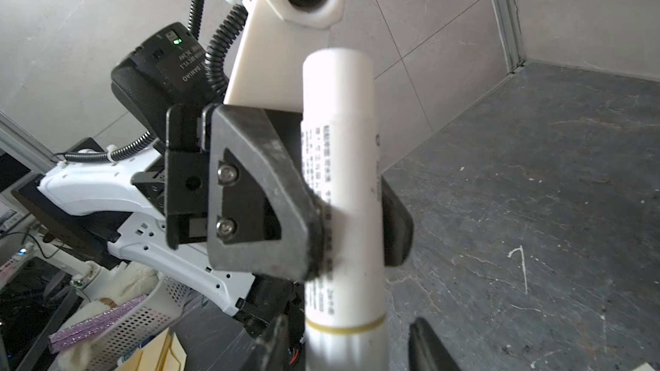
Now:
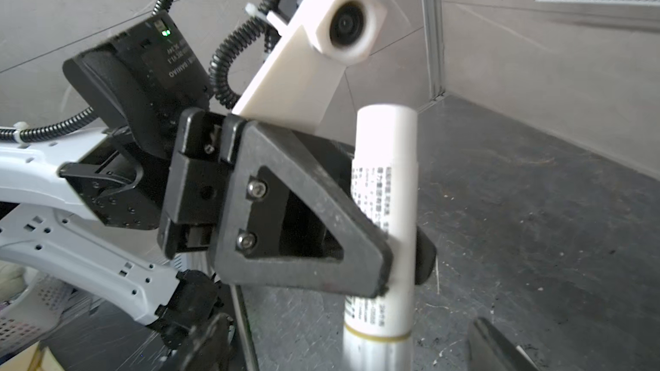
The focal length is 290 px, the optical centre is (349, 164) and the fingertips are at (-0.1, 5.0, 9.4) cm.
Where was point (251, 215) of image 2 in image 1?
[225, 200]
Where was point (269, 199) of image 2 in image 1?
[243, 182]
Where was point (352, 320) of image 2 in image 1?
[309, 310]
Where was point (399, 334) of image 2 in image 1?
[357, 324]
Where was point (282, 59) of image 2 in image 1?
[251, 37]
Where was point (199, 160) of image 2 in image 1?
[180, 152]
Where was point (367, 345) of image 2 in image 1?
[326, 338]
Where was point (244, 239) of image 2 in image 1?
[222, 225]
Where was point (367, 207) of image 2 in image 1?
[309, 176]
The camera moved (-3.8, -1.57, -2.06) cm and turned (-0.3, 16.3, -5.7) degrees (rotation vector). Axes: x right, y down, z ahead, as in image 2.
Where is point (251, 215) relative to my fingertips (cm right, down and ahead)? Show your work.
Match in image 1: (225, 200)
Lens distortion: small
With the camera's turn undone = (225, 200) rotated by (0.3, -16.3, 5.7) degrees = (107, 186)
Parallax in x = 107 − 251 = -144 px
Pixels from centre = 107 − 349 = -242 px
Depth = (focal length × move right − pixels from centre × move ahead) ÷ parallax = (290 × (-3.8) − (-242) × (-2.06)) ÷ (-144) = (-1102 − 498.52) ÷ (-144) = -1600.52 ÷ (-144) = 11.1 cm
Right of the camera ≈ -3.7 cm
Down from the camera ≈ 1.8 cm
From the fingertips = (right, down, depth) − fingertips = (-3.7, 1.8, 11.1) − (-0.1, 5.0, 9.4) = (-3.6, -3.2, 1.7) cm
Between the fingers? no
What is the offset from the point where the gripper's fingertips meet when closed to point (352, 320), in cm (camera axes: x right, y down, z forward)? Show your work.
Match in image 1: (309, 310)
Lens distortion: small
With the camera's turn undone = (309, 310) rotated by (0.3, -16.3, 5.7) degrees = (203, 312)
Parallax in x = 203 − 352 = -149 px
Pixels from centre = 203 − 349 = -146 px
Depth = (focal length × move right − pixels from centre × move ahead) ÷ parallax = (290 × (-3.8) − (-146) × (-2.06)) ÷ (-149) = (-1102 − 300.76) ÷ (-149) = -1402.76 ÷ (-149) = 9.4 cm
Right of the camera ≈ 0.1 cm
Down from the camera ≈ 4.8 cm
From the fingertips = (right, down, depth) − fingertips = (0.1, 4.8, 9.4) − (-0.1, 5.0, 9.4) = (0.2, -0.2, 0.0) cm
Between the fingers? yes
